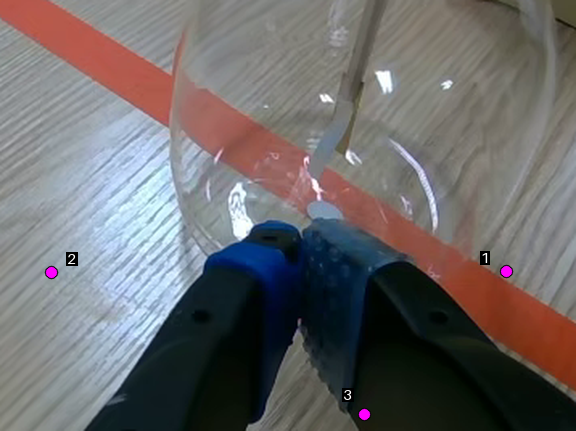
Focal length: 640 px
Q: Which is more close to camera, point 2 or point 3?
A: point 3
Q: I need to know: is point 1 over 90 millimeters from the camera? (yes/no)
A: yes
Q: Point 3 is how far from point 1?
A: approximately 107 millimeters
